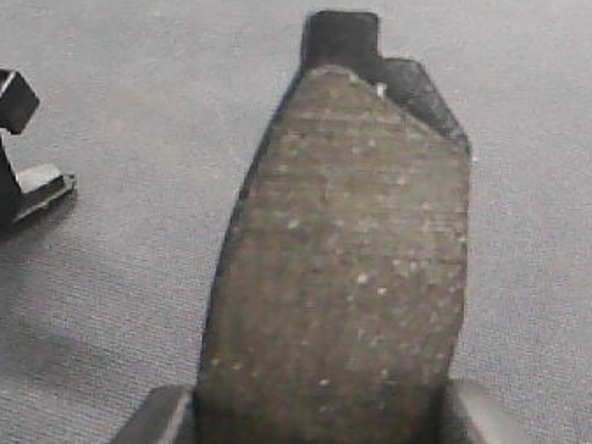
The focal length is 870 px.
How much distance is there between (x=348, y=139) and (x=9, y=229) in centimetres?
39.8

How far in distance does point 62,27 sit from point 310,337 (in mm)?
584

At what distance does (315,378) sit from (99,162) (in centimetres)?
43.1

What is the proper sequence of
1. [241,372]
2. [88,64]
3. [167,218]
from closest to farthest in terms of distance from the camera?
[241,372]
[167,218]
[88,64]

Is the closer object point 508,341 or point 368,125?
point 368,125

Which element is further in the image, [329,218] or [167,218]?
[167,218]

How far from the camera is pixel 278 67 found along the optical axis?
59.6 cm

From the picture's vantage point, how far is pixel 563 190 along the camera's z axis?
1.607ft

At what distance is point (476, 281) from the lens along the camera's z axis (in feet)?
1.443

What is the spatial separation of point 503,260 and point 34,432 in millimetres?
244

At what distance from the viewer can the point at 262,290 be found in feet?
0.371

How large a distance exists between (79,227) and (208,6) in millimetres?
255

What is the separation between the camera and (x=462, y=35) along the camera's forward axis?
62.1 cm

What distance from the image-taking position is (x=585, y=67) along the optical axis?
584 millimetres

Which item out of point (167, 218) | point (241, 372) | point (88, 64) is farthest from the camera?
point (88, 64)

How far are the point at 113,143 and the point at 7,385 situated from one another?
184mm

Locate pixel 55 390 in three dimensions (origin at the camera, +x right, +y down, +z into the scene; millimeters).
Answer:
(-110, 78, 401)

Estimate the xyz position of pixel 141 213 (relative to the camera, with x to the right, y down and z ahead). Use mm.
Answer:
(-87, -5, 488)

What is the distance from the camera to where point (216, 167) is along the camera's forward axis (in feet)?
1.695

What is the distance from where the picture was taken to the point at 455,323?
0.115m

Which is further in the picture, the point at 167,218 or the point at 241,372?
the point at 167,218

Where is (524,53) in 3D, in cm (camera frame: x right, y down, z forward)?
(15.8, -11.7, 60.0)

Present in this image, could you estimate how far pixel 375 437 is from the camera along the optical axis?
11.5cm
